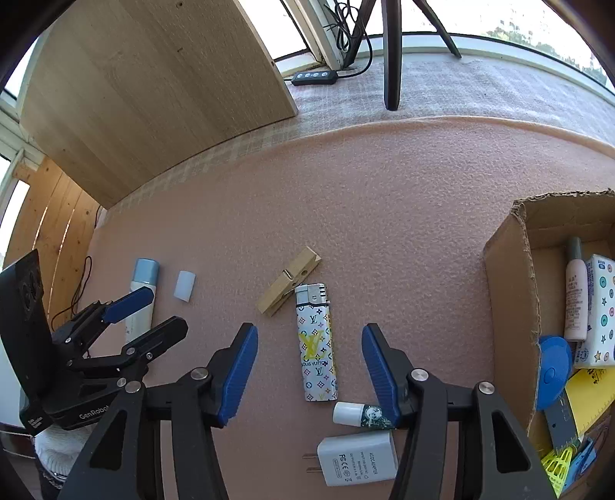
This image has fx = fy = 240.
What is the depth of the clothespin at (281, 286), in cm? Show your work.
True size ≈ 5.9 cm
Edges: (259, 310), (315, 252)
Size in the image = √((315 - 259)² + (310 - 252)²) = 81 px
Depth = focal length · true size / size in the image = 240 · 5.9 / 81 = 17.5 cm
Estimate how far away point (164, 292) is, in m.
0.24
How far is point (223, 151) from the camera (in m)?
0.28
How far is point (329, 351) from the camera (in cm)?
14.7
